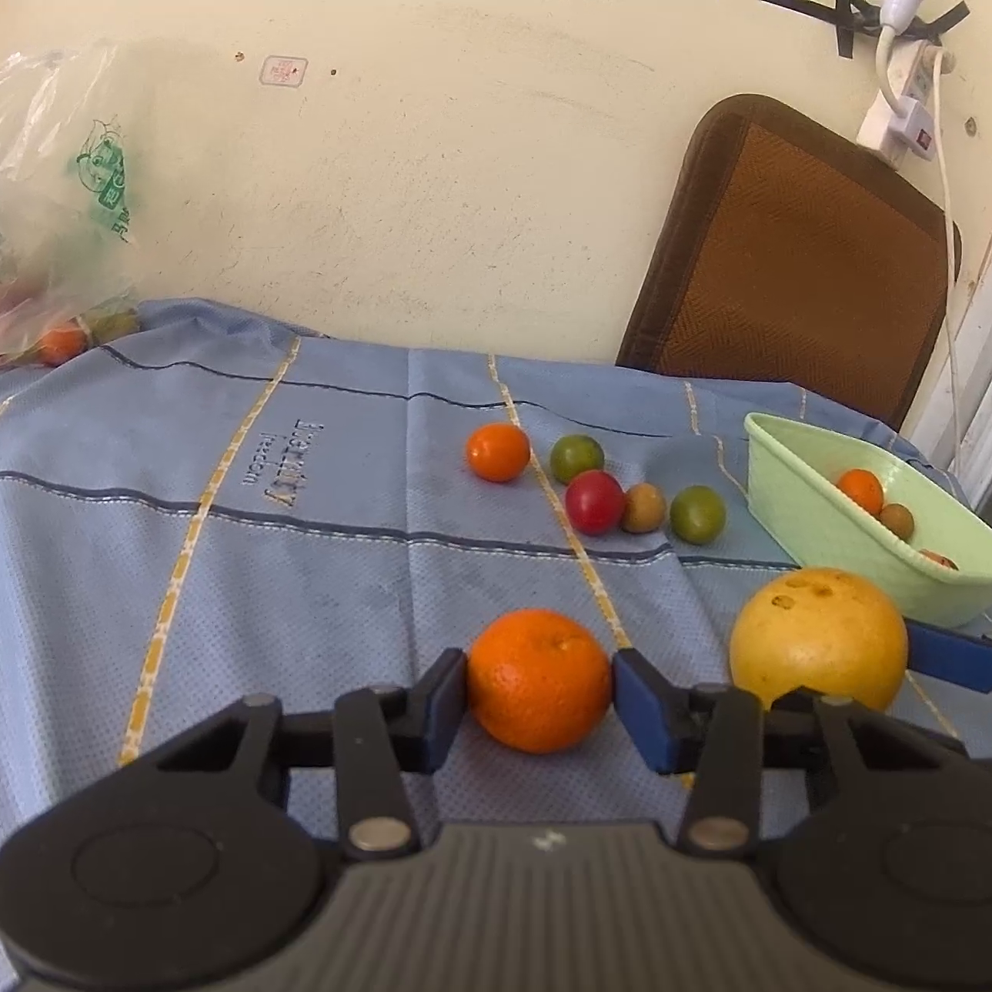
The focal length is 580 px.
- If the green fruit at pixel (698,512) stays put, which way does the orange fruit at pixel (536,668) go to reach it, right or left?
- right
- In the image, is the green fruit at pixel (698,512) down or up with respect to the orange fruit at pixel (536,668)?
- up
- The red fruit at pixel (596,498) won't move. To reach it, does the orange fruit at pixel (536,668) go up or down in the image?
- up
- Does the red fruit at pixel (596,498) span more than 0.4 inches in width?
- yes
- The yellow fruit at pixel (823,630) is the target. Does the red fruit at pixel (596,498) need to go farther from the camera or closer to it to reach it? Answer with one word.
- closer
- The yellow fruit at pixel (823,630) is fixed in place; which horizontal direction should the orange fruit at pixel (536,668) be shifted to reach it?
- right
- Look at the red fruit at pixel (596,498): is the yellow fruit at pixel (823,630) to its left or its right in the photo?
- right
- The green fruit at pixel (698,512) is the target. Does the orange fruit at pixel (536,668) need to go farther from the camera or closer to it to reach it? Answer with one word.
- farther
